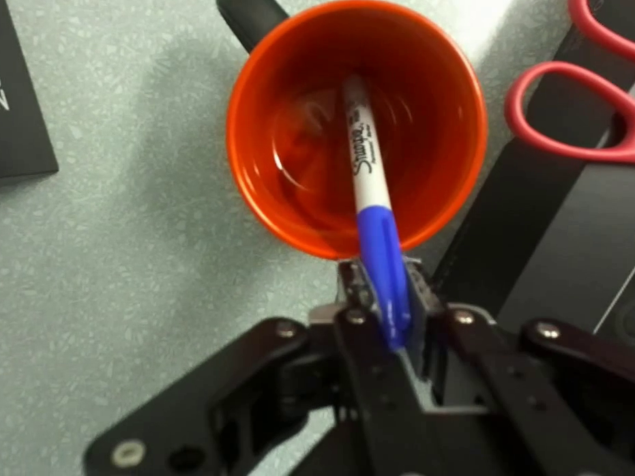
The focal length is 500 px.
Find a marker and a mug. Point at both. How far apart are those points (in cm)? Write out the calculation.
Marker: at (376, 226), depth ≈ 16.6 cm
Mug: at (361, 37), depth ≈ 18.4 cm
Gap in the image plane ≈ 7.0 cm
Depth gap = 18.4 - 16.6 = 1.8 cm
Distance = √(gap in the image plane² + depth gap²) = √(7.0² + 1.8²) = 7.2 cm
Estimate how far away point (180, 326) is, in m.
0.28
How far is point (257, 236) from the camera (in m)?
0.27
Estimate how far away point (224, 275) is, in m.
0.27
